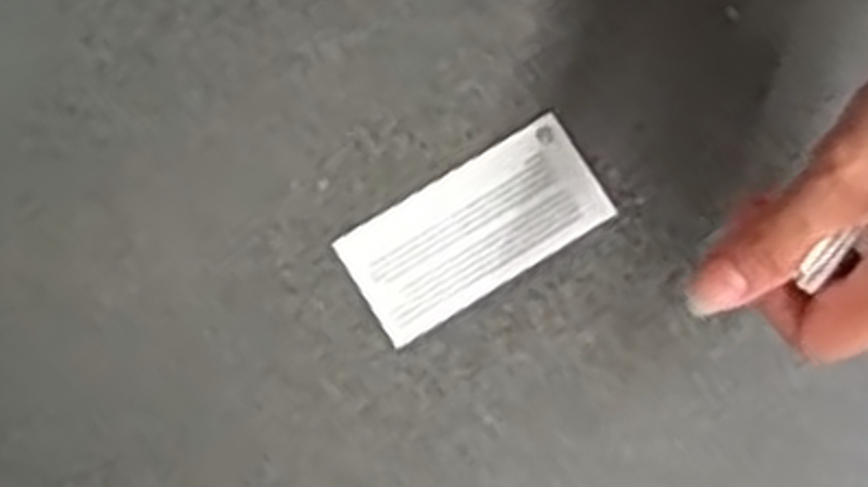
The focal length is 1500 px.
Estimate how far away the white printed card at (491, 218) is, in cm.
48.5
